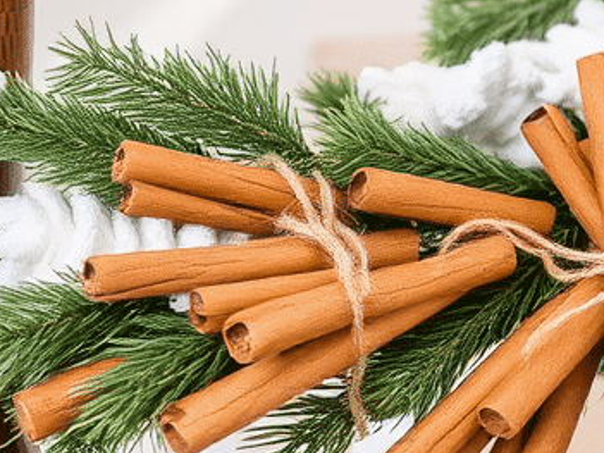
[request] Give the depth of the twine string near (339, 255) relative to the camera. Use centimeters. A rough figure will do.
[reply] Approximately 91 centimetres
